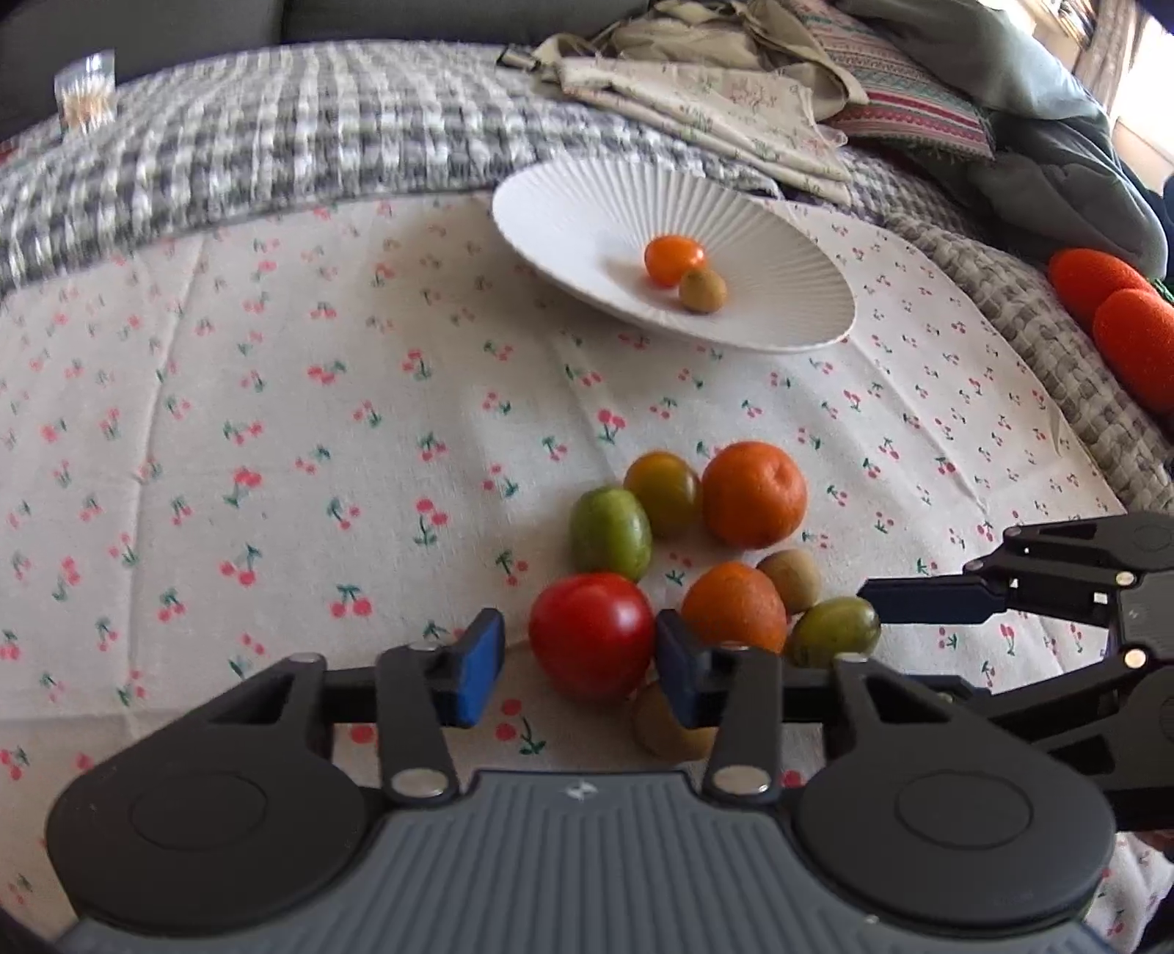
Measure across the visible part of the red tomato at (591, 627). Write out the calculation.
Real size ~ 3.7 cm
Edges: (591, 574), (591, 701)
Apparent size = 701 - 574 = 127 px
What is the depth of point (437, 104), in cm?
32.7
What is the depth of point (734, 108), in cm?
48.1
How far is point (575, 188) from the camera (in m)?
0.309
